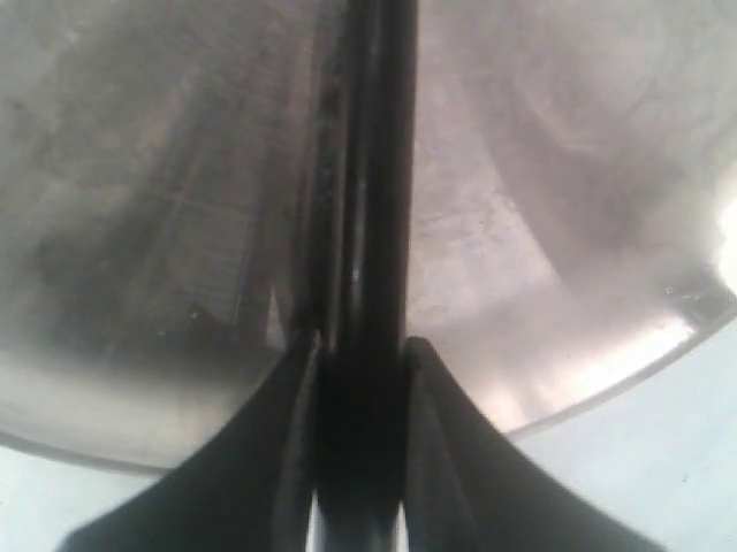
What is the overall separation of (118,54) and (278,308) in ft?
0.187

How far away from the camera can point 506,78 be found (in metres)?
0.116

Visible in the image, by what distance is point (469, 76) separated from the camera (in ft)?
0.375

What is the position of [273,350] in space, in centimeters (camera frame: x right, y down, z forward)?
(-2.0, 2.2, 12.4)

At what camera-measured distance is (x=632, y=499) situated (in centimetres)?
15.7

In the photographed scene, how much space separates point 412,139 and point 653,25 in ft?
0.186

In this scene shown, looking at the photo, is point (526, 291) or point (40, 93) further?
point (526, 291)

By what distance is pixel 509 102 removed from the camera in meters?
0.118

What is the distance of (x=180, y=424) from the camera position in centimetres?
12.3

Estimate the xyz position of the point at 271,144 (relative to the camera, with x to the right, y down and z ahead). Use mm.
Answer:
(-19, -21, 111)

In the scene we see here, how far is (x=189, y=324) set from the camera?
118 mm

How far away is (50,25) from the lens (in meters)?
0.097

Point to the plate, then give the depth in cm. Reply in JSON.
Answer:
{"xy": [554, 173], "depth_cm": 12.4}

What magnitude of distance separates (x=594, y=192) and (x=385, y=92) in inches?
2.13

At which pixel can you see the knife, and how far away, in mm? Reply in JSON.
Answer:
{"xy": [374, 173], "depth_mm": 110}

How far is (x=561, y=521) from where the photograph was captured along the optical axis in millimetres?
62

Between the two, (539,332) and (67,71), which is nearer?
(67,71)

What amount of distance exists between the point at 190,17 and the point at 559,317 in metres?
0.102
